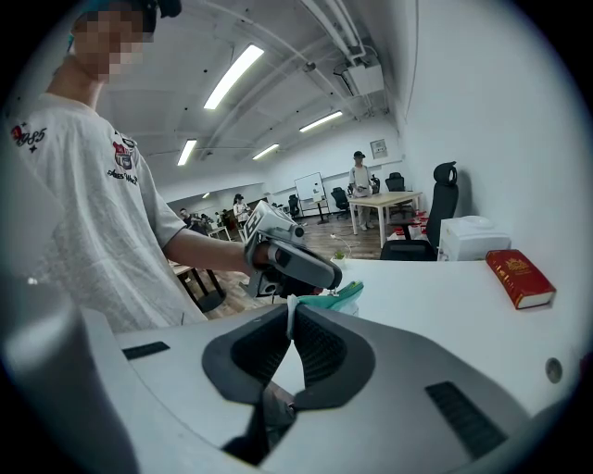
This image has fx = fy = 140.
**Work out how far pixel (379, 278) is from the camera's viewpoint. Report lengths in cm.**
49 cm

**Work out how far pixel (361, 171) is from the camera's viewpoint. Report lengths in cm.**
280 cm

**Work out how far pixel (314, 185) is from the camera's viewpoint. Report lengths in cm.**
537 cm

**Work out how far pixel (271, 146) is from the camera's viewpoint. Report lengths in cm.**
416 cm

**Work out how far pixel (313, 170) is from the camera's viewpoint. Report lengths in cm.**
516 cm

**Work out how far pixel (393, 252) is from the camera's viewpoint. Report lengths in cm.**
92 cm

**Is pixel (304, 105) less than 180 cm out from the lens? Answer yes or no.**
no

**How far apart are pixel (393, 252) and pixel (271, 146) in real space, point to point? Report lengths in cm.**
470 cm

